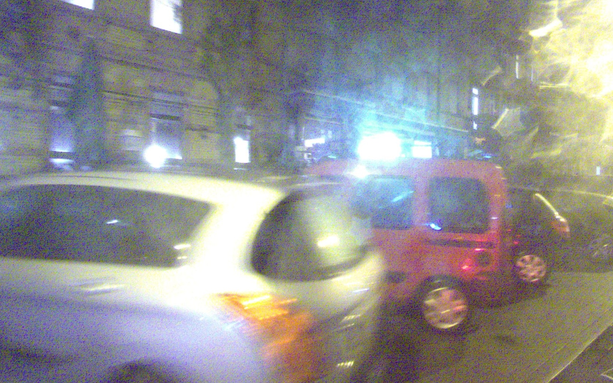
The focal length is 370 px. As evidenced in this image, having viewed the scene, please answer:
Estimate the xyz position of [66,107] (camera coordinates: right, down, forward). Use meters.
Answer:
(-5.09, -1.72, 8.01)

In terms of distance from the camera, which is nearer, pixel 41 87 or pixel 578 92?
pixel 41 87

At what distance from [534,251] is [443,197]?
2776 millimetres

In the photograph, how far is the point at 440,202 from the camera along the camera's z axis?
3.81 meters

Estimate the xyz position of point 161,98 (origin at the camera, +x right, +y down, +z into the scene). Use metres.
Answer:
(-3.88, -2.39, 10.06)

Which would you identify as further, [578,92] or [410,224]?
[578,92]

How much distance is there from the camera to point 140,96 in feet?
31.9

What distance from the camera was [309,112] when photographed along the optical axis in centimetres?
1426

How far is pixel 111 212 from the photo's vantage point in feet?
6.85

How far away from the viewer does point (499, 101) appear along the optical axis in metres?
24.7

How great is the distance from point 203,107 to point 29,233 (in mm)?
9234

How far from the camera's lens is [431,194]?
12.6ft

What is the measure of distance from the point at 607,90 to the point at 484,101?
28.9 meters

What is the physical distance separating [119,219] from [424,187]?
115 inches

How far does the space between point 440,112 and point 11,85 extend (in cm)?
1816

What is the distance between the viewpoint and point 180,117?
38.0 feet

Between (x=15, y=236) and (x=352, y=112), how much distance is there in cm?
1415

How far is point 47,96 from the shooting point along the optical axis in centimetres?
936

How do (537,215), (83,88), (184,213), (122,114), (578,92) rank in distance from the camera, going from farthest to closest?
(578,92) > (122,114) > (83,88) > (537,215) > (184,213)

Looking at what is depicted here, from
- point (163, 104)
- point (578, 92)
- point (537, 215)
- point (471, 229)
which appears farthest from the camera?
point (578, 92)

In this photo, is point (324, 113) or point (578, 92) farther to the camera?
point (578, 92)

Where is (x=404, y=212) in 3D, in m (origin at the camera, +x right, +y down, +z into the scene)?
(1.03, 0.22, 3.88)

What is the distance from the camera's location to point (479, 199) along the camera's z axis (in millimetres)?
3709
